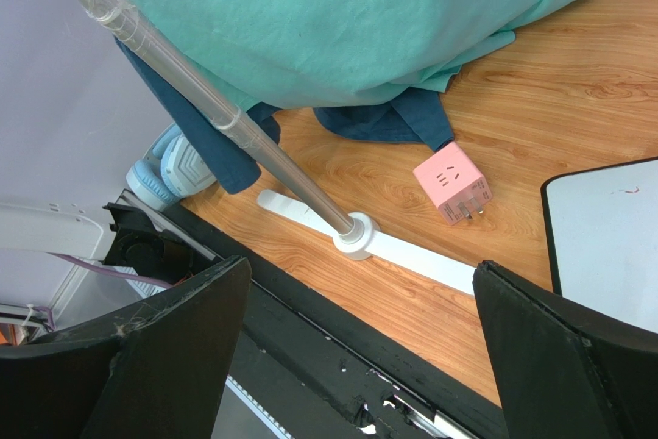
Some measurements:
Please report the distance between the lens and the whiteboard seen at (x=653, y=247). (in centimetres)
27.8 cm.

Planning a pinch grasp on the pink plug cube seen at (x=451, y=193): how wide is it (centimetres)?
5.9 cm.

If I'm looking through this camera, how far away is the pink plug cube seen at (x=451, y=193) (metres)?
0.417 m.

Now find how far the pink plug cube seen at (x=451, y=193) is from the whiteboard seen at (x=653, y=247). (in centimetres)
18.5 cm.

